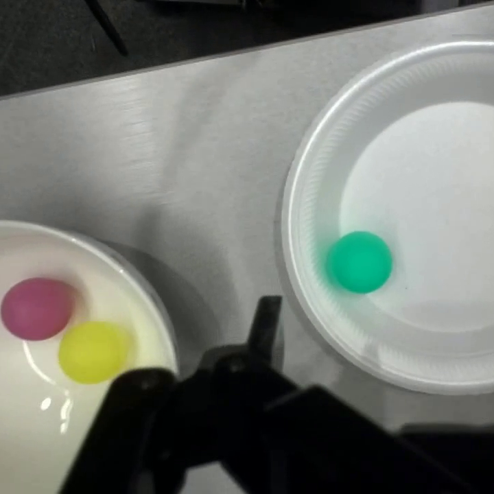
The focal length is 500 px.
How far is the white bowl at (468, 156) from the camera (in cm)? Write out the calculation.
True size ≈ 22.0 cm
Edge pixels: (464, 40), (464, 392)
Apparent size = 392 − 40 = 352 px
Distance from the camera = focal length × true size / apparent size = 500 × 22.0 / 352 = 31.2 cm
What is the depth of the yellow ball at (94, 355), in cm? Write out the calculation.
True size ≈ 3.8 cm
Edge pixels: (94, 321), (94, 383)
Apparent size = 383 − 321 = 62 px
Distance from the camera = focal length × true size / apparent size = 500 × 3.8 / 62 = 30.6 cm
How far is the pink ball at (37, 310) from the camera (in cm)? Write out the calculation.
True size ≈ 3.7 cm
Edge pixels: (37, 278), (37, 339)
Apparent size = 339 − 278 = 61 px
Distance from the camera = focal length × true size / apparent size = 500 × 3.7 / 61 = 30.3 cm
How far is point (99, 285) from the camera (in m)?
0.329
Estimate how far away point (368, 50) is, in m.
0.317
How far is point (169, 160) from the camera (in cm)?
33.2
